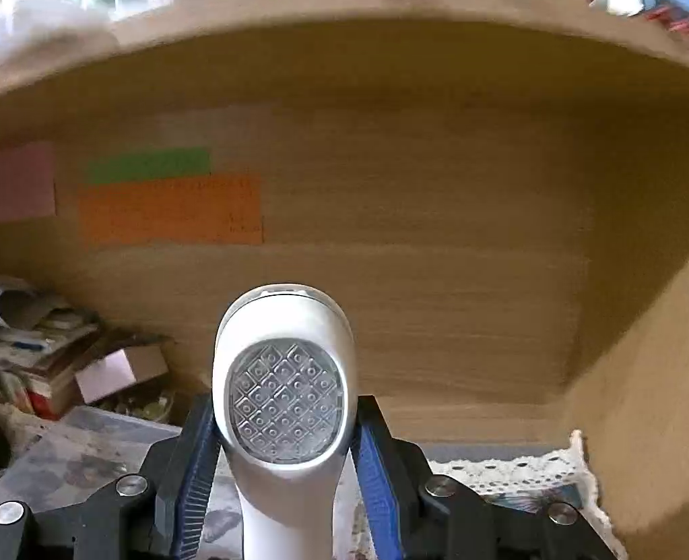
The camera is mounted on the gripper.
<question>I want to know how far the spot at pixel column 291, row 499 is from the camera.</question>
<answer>4.1in</answer>
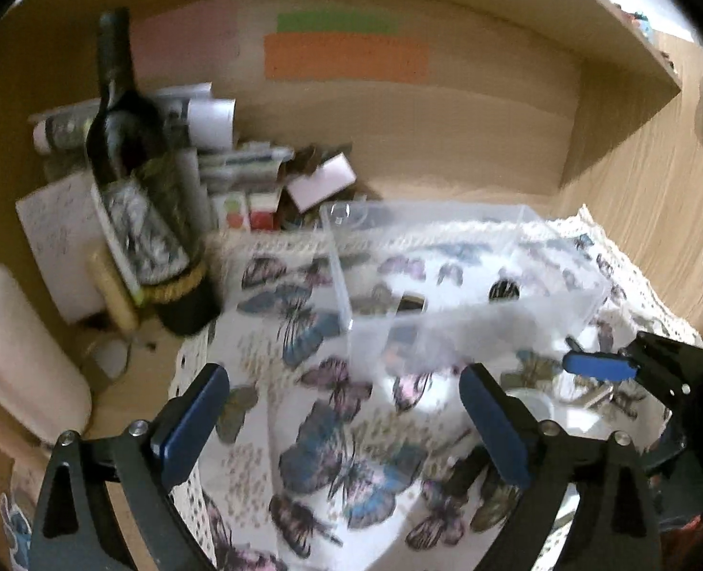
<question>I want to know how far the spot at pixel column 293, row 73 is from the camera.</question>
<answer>11.0in</answer>
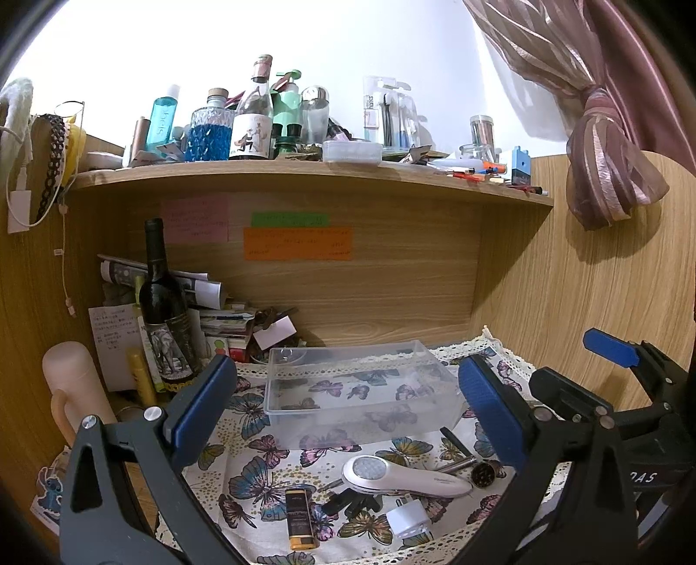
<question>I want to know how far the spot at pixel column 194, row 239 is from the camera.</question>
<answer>17.5in</answer>
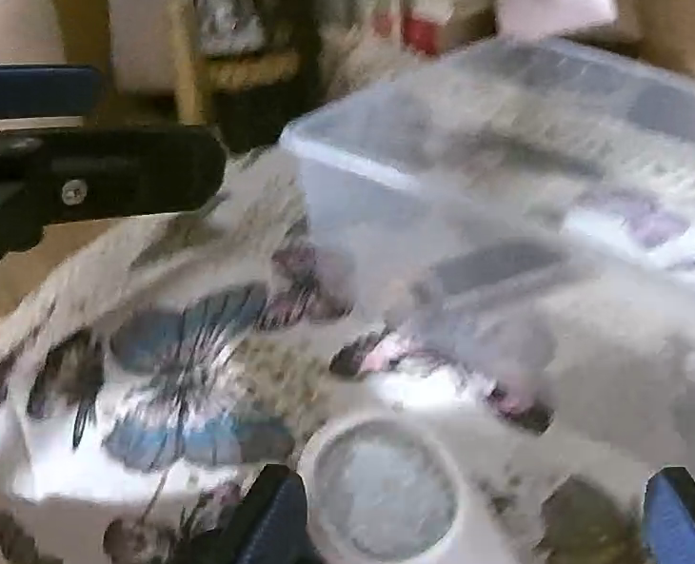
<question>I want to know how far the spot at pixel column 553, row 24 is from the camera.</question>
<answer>11.8in</answer>
